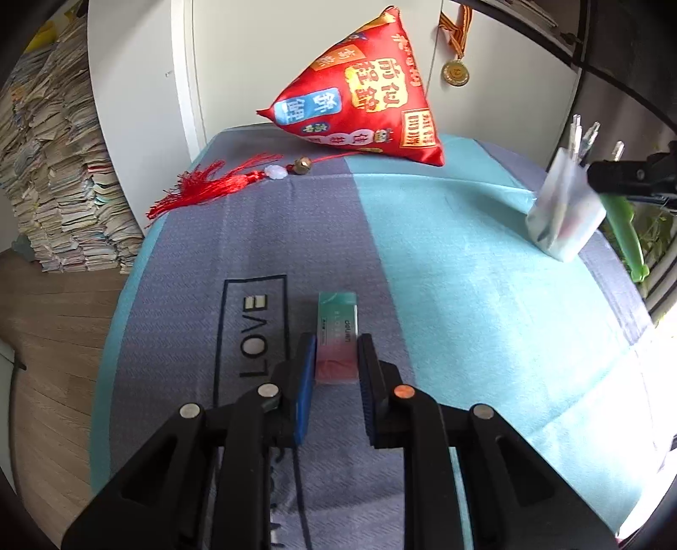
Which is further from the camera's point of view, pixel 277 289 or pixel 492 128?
pixel 492 128

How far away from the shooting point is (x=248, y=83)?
1.367ft

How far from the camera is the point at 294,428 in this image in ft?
0.212

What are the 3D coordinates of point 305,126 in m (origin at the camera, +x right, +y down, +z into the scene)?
(-0.031, -0.137, 0.208)

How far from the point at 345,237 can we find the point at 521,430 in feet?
0.561

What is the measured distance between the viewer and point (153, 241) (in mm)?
164

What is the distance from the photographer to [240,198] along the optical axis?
20.4cm

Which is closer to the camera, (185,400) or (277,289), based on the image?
(185,400)

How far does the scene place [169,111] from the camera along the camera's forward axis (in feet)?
1.212

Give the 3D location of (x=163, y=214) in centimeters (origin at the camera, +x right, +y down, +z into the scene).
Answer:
(-15.5, -5.4, 18.4)

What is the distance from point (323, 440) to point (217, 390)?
5.6 centimetres

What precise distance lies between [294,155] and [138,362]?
24.5cm

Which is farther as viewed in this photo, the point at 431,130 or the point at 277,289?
the point at 431,130

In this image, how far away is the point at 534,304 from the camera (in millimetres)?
157

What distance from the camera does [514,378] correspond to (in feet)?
0.395

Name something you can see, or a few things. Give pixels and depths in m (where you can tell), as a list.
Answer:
- red triangular cushion (360, 105): 0.198 m
- mint-and-pink eraser (338, 313): 0.128 m
- lifted green pen (624, 228)
- cup (562, 220)
- red tassel (211, 186): 0.203 m

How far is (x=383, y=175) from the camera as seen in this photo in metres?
0.241

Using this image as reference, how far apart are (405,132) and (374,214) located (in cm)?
11.1
